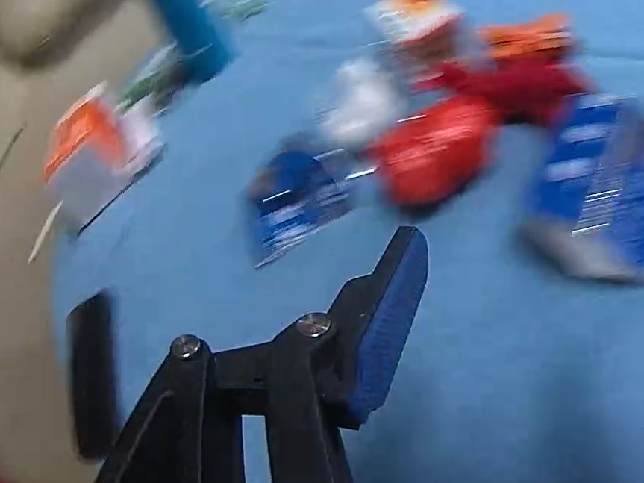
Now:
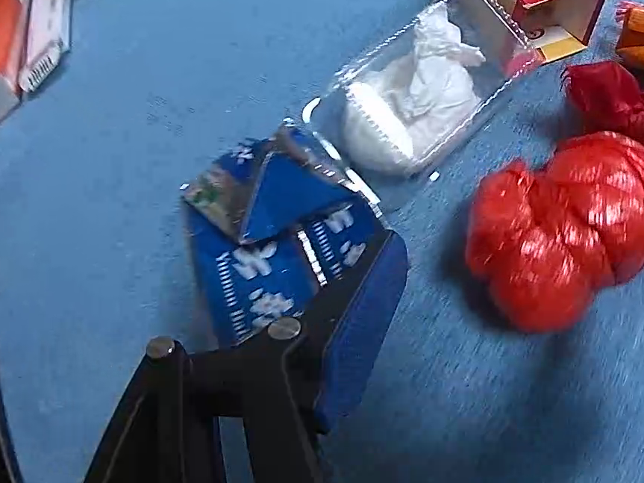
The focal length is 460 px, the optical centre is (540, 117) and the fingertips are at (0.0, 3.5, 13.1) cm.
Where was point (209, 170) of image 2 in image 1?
[252, 175]
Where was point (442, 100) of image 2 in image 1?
[363, 107]
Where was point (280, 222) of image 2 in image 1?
[289, 186]
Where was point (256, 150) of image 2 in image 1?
[276, 154]
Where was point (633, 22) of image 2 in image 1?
[496, 37]
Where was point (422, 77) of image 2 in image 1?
[347, 98]
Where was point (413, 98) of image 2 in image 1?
[344, 110]
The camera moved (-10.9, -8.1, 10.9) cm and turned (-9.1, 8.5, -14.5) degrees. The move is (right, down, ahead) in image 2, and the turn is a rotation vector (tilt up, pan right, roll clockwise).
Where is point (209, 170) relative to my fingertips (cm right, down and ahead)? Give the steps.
Match in image 1: (252, 175)
Lens distortion: too large to triangulate
Depth by eye ≈ 14.4 cm
Right of the camera ≈ -12.9 cm
Down from the camera ≈ 2.1 cm
Offset = (right, down, depth) − fingertips = (-12.9, 2.1, 14.4) − (0.0, 3.5, 13.1) = (-12.9, -1.4, 1.3) cm
Between the fingers? no
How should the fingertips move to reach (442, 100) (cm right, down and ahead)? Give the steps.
Match in image 1: (363, 107)
Lens distortion: too large to triangulate
Depth by eye ≈ 16.0 cm
Right of the camera = (x − centre x) × depth ÷ focal length = (442 − 540) × 16.0 ÷ 460 = -3.4 cm
Down from the camera = (y − centre y) × depth ÷ focal length = (100 − 117) × 16.0 ÷ 460 = -0.6 cm
Offset = (right, down, depth) − fingertips = (-3.4, -0.6, 16.0) − (0.0, 3.5, 13.1) = (-3.4, -4.1, 2.9) cm
Between the fingers? no
